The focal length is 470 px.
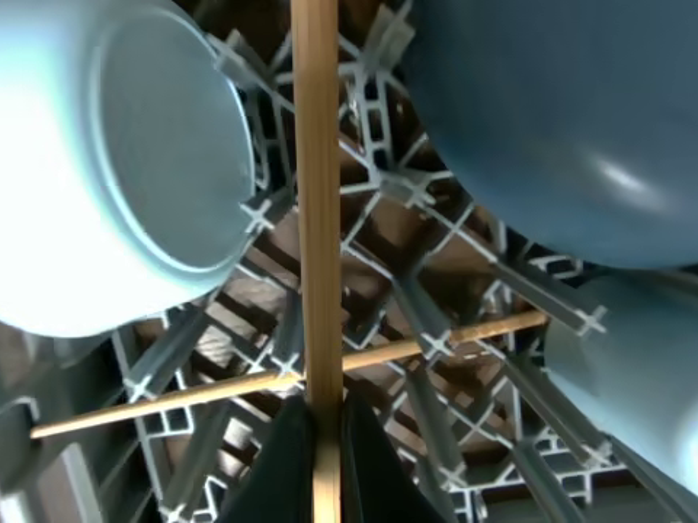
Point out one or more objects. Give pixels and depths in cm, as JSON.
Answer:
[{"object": "rack", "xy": [217, 349], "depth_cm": 25.6}, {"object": "chopstick", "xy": [314, 218], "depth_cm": 8.3}]

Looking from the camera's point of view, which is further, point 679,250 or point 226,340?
point 226,340

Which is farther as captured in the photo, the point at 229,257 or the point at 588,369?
the point at 588,369

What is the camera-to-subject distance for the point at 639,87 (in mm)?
144

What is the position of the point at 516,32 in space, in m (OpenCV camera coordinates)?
(0.051, -0.070, 0.145)

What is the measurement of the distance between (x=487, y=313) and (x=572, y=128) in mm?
118

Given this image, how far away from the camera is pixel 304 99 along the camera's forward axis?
7.7 cm

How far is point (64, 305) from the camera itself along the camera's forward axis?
13.2 centimetres

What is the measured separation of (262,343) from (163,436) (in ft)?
0.243

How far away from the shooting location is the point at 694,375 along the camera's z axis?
0.538ft

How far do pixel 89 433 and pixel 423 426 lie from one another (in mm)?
151

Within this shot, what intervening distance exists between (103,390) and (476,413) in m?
0.190

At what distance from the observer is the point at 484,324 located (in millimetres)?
236

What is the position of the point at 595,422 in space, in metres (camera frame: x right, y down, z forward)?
(0.105, 0.069, 0.205)

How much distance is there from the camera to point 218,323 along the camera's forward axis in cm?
24.9

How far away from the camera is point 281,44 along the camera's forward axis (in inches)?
8.49

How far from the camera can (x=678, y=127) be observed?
0.145m

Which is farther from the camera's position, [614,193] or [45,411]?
[45,411]
